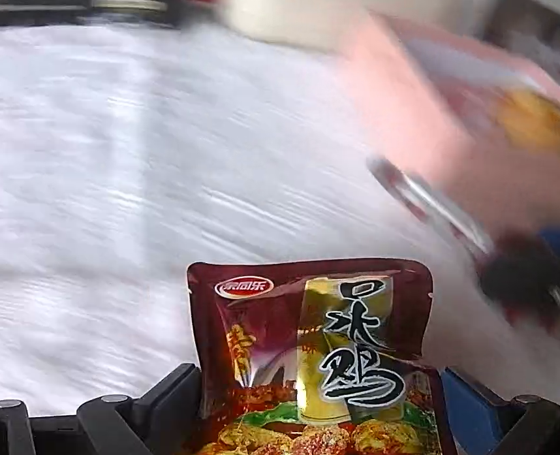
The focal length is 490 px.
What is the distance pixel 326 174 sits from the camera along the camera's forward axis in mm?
294

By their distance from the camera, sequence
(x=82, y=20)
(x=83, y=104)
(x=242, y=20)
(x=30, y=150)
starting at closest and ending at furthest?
1. (x=30, y=150)
2. (x=83, y=104)
3. (x=82, y=20)
4. (x=242, y=20)

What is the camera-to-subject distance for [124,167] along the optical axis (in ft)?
0.840

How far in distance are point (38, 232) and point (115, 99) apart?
0.414 feet

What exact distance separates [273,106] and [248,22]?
4.90 inches

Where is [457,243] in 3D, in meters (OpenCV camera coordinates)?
(0.104, 0.009, 0.272)

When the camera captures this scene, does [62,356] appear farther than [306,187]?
No

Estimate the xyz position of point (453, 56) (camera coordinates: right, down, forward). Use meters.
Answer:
(0.155, -0.158, 0.405)

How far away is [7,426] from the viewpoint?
0.080 meters

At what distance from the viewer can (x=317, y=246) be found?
24.6cm

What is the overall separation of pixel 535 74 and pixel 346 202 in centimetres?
29.2

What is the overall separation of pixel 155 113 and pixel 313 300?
0.694ft

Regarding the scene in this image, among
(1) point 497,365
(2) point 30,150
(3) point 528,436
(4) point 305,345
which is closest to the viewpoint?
(3) point 528,436

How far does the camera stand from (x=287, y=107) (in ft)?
1.125

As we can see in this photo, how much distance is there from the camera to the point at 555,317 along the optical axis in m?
0.236

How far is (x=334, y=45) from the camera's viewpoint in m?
0.428

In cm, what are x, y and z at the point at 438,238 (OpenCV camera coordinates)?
(9.2, 0.6, 27.4)

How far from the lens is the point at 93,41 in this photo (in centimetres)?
35.5

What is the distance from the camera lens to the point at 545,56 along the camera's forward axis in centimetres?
158.1

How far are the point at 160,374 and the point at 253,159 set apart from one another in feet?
0.511

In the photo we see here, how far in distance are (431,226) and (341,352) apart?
0.568ft

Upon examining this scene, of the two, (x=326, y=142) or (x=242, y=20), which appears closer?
(x=326, y=142)

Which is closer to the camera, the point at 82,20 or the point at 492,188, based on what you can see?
the point at 492,188
